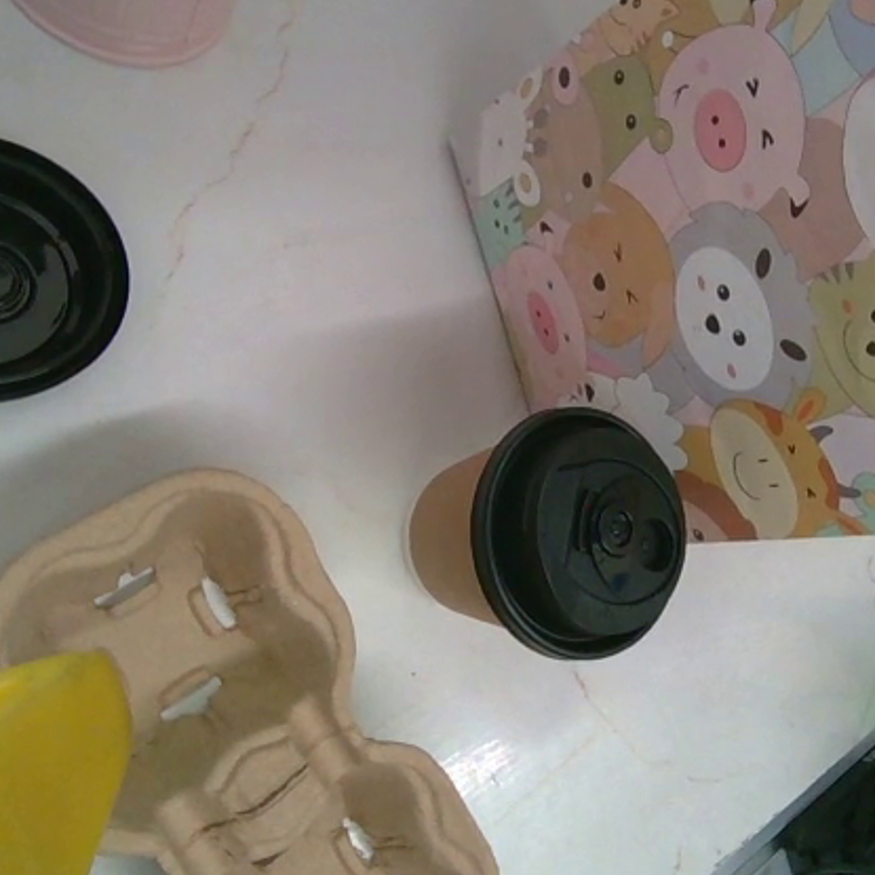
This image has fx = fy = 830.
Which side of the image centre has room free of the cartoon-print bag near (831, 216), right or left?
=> left
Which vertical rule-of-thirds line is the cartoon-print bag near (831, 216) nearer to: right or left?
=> right
